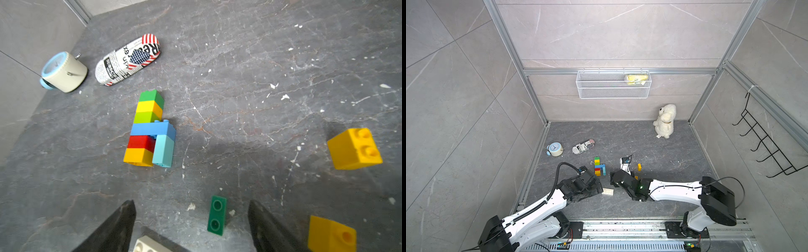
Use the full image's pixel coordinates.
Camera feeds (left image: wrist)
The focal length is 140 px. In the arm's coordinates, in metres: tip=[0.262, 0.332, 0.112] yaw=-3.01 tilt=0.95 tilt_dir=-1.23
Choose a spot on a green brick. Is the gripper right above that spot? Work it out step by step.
Green brick: pixel (216, 214)
Where the gripper would land: (210, 204)
Gap right in the picture ~ 0.005 m
Gap up in the picture ~ -0.009 m
Picture right, in the arm's axes = (cos(yaw), sin(yaw)) = (cos(-3.01), sin(-3.01)) = (-0.991, -0.131)
Picture up, in the arm's axes = (-sin(yaw), cos(yaw)) = (0.131, -0.991)
Move = gap right * picture right + gap up * picture up = 0.005 * (-0.991, -0.131) + (-0.009) * (0.131, -0.991) = (-0.006, 0.008) m
Goal = tip + move = (0.262, 0.332) + (-0.006, 0.008) = (0.256, 0.340) m
Distance to move = sqrt((-0.006)**2 + 0.008**2) = 0.010 m
Lined up (within 0.02 m)? 0.010 < 0.02, so yes
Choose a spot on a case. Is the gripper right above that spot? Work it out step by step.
Case: pixel (128, 60)
Where the gripper would land: (210, 204)
Gap right in the picture ~ -0.163 m
Gap up in the picture ~ 0.247 m
Picture right, in the arm's axes = (cos(yaw), sin(yaw)) = (cos(-3.01), sin(-3.01)) = (-0.991, -0.131)
Picture up, in the arm's axes = (-sin(yaw), cos(yaw)) = (0.131, -0.991)
Move = gap right * picture right + gap up * picture up = -0.163 * (-0.991, -0.131) + 0.247 * (0.131, -0.991) = (0.194, -0.223) m
Goal = tip + move = (0.262, 0.332) + (0.194, -0.223) = (0.456, 0.109) m
Distance to move = sqrt(0.194**2 + (-0.223)**2) = 0.296 m
Lined up (within 0.02 m)? 0.296 >= 0.02, so no
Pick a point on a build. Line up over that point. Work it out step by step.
Build: pixel (150, 130)
Where the gripper would land: (210, 204)
Gap right in the picture ~ -0.088 m
Gap up in the picture ~ 0.089 m
Picture right, in the arm's axes = (cos(yaw), sin(yaw)) = (cos(-3.01), sin(-3.01)) = (-0.991, -0.131)
Picture up, in the arm's axes = (-sin(yaw), cos(yaw)) = (0.131, -0.991)
Move = gap right * picture right + gap up * picture up = -0.088 * (-0.991, -0.131) + 0.089 * (0.131, -0.991) = (0.099, -0.077) m
Goal = tip + move = (0.262, 0.332) + (0.099, -0.077) = (0.361, 0.255) m
Distance to move = sqrt(0.099**2 + (-0.077)**2) = 0.125 m
Lined up before moving (within 0.02 m)? 0.125 >= 0.02, so no
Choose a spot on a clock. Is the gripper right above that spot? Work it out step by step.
Clock: pixel (64, 72)
Where the gripper would land: (210, 204)
Gap right in the picture ~ -0.326 m
Gap up in the picture ~ 0.247 m
Picture right, in the arm's axes = (cos(yaw), sin(yaw)) = (cos(-3.01), sin(-3.01)) = (-0.991, -0.131)
Picture up, in the arm's axes = (-sin(yaw), cos(yaw)) = (0.131, -0.991)
Move = gap right * picture right + gap up * picture up = -0.326 * (-0.991, -0.131) + 0.247 * (0.131, -0.991) = (0.355, -0.202) m
Goal = tip + move = (0.262, 0.332) + (0.355, -0.202) = (0.617, 0.130) m
Distance to move = sqrt(0.355**2 + (-0.202)**2) = 0.408 m
Lined up (within 0.02 m)? 0.408 >= 0.02, so no
